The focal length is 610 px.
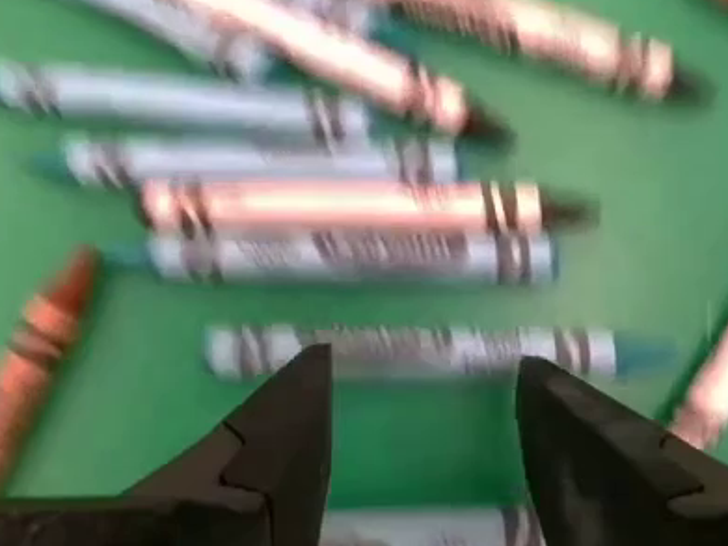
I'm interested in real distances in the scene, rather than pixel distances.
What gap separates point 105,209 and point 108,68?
31 millimetres

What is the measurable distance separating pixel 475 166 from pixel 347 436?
0.205 ft

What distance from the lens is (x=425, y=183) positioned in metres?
0.118

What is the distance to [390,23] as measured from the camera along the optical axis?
12.6 centimetres

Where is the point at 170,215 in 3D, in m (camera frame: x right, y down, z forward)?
(-0.038, -0.011, 0.119)

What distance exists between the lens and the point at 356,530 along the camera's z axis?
0.393 ft

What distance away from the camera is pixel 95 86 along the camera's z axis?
0.124 meters

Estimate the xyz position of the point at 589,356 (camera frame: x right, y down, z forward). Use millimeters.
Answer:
(46, 17, 123)

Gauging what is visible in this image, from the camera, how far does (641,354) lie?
125 mm

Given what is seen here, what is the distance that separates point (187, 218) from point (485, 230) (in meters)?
0.058

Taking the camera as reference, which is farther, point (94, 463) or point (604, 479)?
point (94, 463)

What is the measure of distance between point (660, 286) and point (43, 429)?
0.435 ft

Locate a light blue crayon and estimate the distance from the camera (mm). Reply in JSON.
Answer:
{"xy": [416, 347], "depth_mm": 125}

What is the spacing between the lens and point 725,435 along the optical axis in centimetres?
12.9

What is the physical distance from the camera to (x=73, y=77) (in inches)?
4.90

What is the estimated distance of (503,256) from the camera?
116 millimetres
